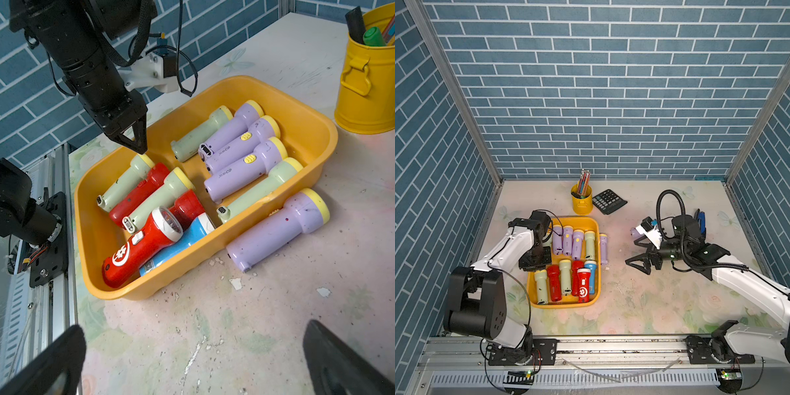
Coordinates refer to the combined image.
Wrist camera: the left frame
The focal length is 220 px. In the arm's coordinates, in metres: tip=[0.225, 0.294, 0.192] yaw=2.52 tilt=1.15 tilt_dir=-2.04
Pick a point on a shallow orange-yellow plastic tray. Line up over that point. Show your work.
Shallow orange-yellow plastic tray: at (326, 137)
Going straight down, the gripper lands at: (244, 366)
Error right in the picture ~ 0.138 m
Error up in the picture ~ 0.209 m
Picture right, in the arm's axes = (cos(yaw), sin(yaw)) = (cos(2.52), sin(2.52)) = (-0.813, 0.582)
Picture up, in the arm's axes = (-sin(yaw), cos(yaw)) = (-0.582, -0.813)
Move = error right * picture right + error up * picture up = 0.138 * (-0.813, 0.582) + 0.209 * (-0.582, -0.813) = (-0.234, -0.090) m
Target = tip + move = (0.225, 0.294) + (-0.234, -0.090) = (-0.009, 0.204) m
Distance to move = sqrt((-0.234)**2 + (-0.090)**2) = 0.251 m
Lined up to begin with (within 0.02 m)? 0.251 >= 0.02, so no
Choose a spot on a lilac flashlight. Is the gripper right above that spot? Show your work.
Lilac flashlight: at (275, 229)
Going straight down, the gripper lands at: (244, 366)
Error right in the picture ~ 0.060 m
Error up in the picture ~ 0.121 m
Picture right, in the arm's axes = (cos(yaw), sin(yaw)) = (cos(2.52), sin(2.52)) = (-0.813, 0.582)
Picture up, in the arm's axes = (-sin(yaw), cos(yaw)) = (-0.582, -0.813)
Move = error right * picture right + error up * picture up = 0.060 * (-0.813, 0.582) + 0.121 * (-0.582, -0.813) = (-0.119, -0.063) m
Target = tip + move = (0.225, 0.294) + (-0.119, -0.063) = (0.106, 0.231) m
Distance to move = sqrt((-0.119)**2 + (-0.063)**2) = 0.135 m
Lined up (within 0.02 m)? 0.135 >= 0.02, so no
